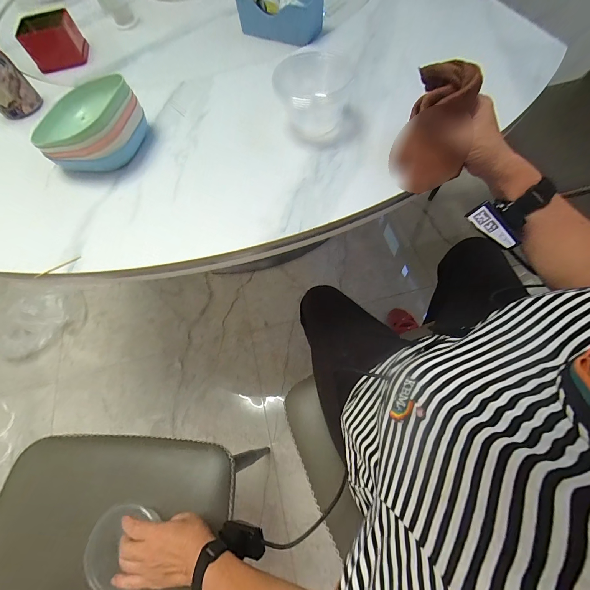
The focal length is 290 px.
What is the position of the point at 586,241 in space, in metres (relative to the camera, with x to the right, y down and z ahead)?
(0.350, -0.064, 0.343)

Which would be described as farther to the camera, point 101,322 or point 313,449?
point 101,322

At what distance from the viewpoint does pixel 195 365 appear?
1027 millimetres

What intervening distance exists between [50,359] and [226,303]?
0.679 m

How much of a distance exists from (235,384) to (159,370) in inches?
11.58

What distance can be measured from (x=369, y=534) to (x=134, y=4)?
61.21 inches

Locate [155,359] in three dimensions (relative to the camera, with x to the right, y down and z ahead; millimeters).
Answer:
(-501, 231, 1029)

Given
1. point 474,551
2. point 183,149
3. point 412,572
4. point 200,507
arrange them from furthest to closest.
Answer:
point 200,507 → point 183,149 → point 412,572 → point 474,551

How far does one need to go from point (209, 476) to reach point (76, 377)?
78.1cm

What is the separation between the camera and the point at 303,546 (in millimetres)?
774

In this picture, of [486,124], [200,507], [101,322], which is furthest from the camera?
[101,322]

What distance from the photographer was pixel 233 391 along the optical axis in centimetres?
94.8

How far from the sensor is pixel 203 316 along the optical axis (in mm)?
1062

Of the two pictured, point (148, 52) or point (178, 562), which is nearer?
point (178, 562)

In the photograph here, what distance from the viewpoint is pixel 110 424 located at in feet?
3.123

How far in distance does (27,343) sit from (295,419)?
1.093 m

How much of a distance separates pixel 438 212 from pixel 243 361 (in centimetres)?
93.5

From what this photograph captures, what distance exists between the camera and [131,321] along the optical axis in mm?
1066

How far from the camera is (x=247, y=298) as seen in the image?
1.066 meters

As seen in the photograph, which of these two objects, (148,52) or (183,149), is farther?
(148,52)

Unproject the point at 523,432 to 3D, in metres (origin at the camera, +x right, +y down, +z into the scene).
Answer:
(0.136, 0.082, 0.170)

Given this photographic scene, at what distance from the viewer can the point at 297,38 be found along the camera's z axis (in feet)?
2.168

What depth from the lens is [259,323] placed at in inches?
42.19
